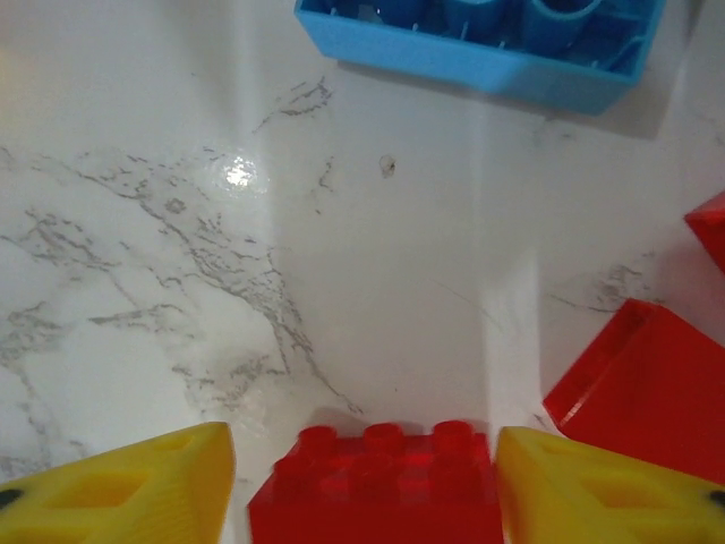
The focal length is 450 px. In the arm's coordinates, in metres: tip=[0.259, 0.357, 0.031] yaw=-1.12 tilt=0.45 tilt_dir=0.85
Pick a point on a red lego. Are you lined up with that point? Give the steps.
Red lego: at (386, 486)
Spot straight below the gripper: (365, 447)
Gap right in the picture ≈ 0.006 m
Gap up in the picture ≈ -0.004 m
Picture right, in the arm's axes = (cos(yaw), sin(yaw)) = (cos(-1.12), sin(-1.12)) = (0.436, -0.900)
Picture up, in the arm's axes = (-sin(yaw), cos(yaw)) = (0.900, 0.436)
Move = gap right × picture right + gap up × picture up = 0.006 × (0.436, -0.900) + (-0.004) × (0.900, 0.436) = (-0.001, -0.007) m
Goal = tip + move = (0.259, 0.357) + (-0.001, -0.007) = (0.258, 0.350) m
Length of the move = √((-0.001)² + (-0.007)²) = 0.007 m
Lined up (within 0.02 m)? 0.007 < 0.02, so yes
